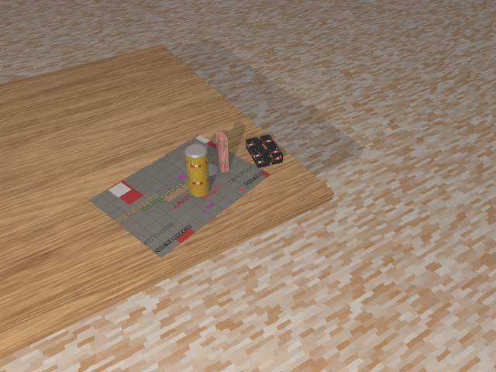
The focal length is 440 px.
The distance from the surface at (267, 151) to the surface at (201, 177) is 23 cm.
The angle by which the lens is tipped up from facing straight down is 48°.
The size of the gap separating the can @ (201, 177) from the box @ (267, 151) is 15 cm.
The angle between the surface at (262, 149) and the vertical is 90°.
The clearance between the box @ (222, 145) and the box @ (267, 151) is 8 cm.
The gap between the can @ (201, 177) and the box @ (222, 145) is 6 cm.
